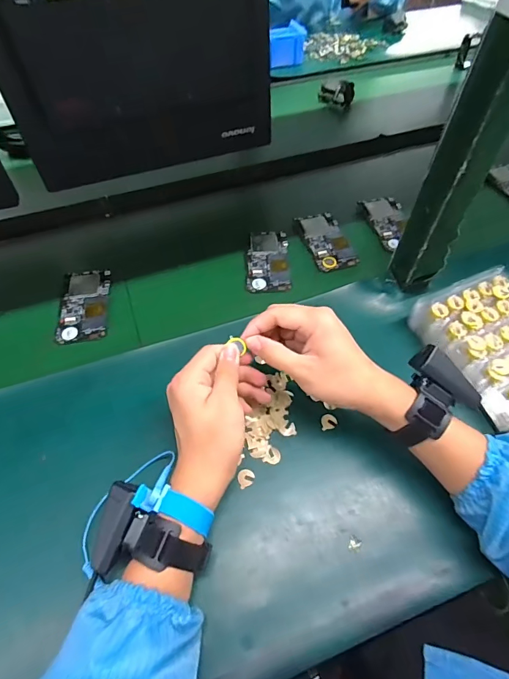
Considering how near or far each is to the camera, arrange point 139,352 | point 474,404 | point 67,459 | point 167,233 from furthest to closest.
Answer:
point 167,233 → point 139,352 → point 67,459 → point 474,404

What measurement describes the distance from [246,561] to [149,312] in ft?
1.090

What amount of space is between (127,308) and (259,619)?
39.7 cm

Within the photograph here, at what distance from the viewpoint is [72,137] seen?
1.750 feet

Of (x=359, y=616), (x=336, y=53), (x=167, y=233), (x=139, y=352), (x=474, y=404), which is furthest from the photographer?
(x=336, y=53)

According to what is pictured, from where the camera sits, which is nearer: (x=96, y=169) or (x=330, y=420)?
(x=330, y=420)

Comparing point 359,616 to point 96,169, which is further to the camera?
point 96,169

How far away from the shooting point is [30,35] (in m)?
0.460

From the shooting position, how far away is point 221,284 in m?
0.571

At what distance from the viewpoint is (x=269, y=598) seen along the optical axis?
0.357 metres

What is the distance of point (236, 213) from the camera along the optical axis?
0.931 m

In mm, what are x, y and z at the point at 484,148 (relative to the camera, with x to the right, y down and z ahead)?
(219, -181, 372)

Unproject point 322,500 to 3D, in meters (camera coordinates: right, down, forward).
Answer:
(0.070, 0.165, 0.400)

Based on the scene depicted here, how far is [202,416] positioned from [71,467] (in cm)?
19.8

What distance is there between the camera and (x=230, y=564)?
1.212 feet

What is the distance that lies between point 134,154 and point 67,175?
3.90 inches

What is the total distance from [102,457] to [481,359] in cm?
44.3

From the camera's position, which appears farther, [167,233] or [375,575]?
[167,233]

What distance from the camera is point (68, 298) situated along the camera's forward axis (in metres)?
0.550

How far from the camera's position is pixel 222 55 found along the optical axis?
56.5 centimetres

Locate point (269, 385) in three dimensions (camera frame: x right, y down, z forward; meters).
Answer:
(0.018, 0.054, 0.467)

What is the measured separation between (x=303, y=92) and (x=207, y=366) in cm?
78.1

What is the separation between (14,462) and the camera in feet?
1.385
